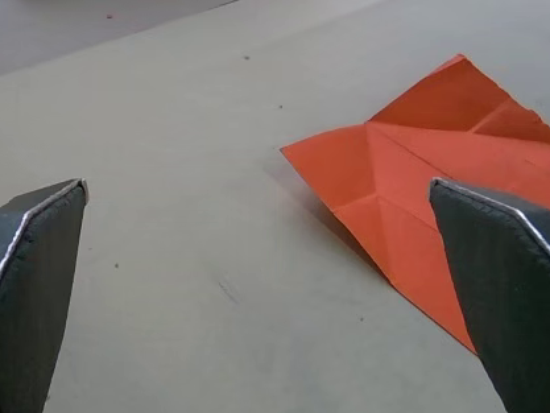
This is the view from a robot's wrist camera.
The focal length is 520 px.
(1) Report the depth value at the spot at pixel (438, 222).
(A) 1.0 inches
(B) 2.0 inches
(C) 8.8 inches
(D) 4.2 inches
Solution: (D)
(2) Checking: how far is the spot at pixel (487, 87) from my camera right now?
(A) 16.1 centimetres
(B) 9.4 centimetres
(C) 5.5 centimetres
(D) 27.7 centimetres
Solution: (D)
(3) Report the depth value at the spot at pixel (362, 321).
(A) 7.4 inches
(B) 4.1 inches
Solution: (A)
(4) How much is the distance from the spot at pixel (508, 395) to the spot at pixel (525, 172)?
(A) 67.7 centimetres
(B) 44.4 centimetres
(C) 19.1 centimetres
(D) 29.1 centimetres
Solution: (C)
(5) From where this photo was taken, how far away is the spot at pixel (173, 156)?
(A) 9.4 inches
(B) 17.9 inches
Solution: (A)
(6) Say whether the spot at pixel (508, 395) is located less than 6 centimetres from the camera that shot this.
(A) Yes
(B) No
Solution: (B)
